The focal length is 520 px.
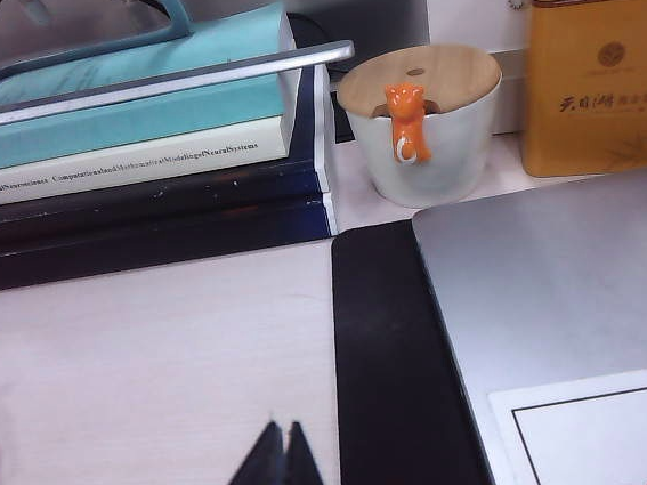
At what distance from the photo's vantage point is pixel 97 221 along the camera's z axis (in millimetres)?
356

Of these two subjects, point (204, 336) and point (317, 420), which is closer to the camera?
point (317, 420)

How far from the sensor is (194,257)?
0.356m

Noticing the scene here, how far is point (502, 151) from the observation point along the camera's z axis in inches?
15.43

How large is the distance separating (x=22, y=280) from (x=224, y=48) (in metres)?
0.218

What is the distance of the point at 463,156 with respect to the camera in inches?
12.85

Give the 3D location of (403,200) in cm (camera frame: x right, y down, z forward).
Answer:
(5.5, -2.9, 35.4)

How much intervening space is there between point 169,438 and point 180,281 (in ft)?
0.384

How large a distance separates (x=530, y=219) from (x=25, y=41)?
0.491 meters

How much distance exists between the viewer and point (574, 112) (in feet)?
1.051

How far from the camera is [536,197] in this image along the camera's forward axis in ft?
0.989

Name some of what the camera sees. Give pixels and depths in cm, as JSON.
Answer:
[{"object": "laptop", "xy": [571, 288], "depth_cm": 24.5}, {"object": "black mat", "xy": [394, 369], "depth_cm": 25.1}, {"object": "yellow tin", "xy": [599, 65], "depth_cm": 30.0}]

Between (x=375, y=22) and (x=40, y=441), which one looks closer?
(x=40, y=441)

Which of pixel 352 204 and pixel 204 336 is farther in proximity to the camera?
pixel 352 204

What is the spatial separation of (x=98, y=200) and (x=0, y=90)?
0.504 feet

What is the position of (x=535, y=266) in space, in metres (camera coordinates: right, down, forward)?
(0.107, 0.012, 0.260)

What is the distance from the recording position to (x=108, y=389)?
28.2 centimetres

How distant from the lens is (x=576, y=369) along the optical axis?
21.2 cm
